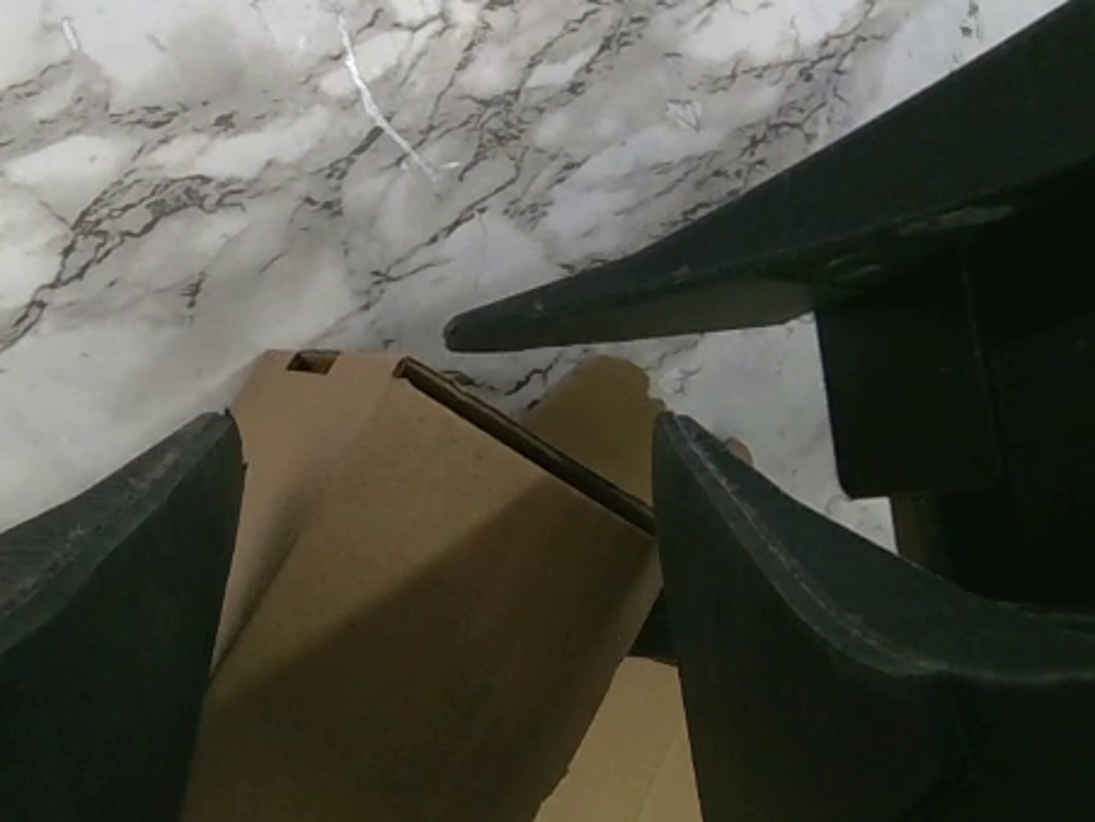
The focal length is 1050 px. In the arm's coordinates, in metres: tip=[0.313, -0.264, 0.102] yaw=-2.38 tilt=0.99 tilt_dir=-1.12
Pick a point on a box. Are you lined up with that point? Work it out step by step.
Box: pixel (444, 556)
Where the gripper would land, going straight down: (442, 436)
Gap right in the image ≈ -0.002 m
Gap up in the image ≈ -0.016 m
Image right, in the arm's axes = (cos(yaw), sin(yaw)) = (cos(-2.38), sin(-2.38)) = (-0.724, -0.690)
Image up, in the arm's axes = (-sin(yaw), cos(yaw)) = (0.690, -0.724)
Move = gap right * image right + gap up * image up = -0.002 * (-0.724, -0.690) + (-0.016) * (0.690, -0.724) = (-0.010, 0.013) m
Goal = tip + move = (0.313, -0.264) + (-0.010, 0.013) = (0.303, -0.251) m
Distance to move = sqrt((-0.010)^2 + 0.013^2) = 0.016 m
Lined up (within 0.02 m)? 0.016 < 0.02, so yes
